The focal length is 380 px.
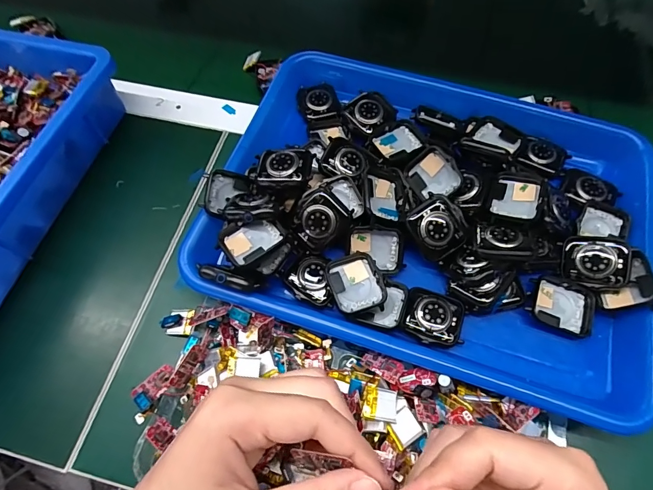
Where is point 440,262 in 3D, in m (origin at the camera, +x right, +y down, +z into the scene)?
(0.084, 0.013, 0.280)

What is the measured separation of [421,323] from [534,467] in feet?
0.392

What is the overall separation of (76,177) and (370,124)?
261 mm

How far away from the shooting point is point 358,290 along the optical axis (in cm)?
27.5

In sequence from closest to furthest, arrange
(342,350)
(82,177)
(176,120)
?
1. (342,350)
2. (82,177)
3. (176,120)

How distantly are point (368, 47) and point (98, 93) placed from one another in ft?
3.097

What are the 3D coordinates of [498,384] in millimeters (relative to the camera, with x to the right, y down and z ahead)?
(114, 93, 252)

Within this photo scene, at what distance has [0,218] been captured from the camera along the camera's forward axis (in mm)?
272

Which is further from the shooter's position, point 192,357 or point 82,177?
point 82,177

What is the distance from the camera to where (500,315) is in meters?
0.275

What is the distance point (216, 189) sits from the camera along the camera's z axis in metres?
0.287

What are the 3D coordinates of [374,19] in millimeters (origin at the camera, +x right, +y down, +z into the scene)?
(135, -623, 1060)

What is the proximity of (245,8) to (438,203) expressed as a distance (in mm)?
1470

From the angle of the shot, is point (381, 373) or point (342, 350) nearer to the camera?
point (381, 373)

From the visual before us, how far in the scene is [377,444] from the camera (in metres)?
0.235

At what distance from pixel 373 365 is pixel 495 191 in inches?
6.35

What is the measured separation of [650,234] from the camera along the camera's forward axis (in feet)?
0.911

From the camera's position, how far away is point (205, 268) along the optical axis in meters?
0.258

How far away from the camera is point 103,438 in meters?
0.278

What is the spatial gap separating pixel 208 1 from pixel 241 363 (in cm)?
150.7

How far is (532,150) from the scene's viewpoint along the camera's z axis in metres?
0.324

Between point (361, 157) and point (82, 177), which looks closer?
point (361, 157)

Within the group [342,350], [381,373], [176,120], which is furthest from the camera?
[176,120]
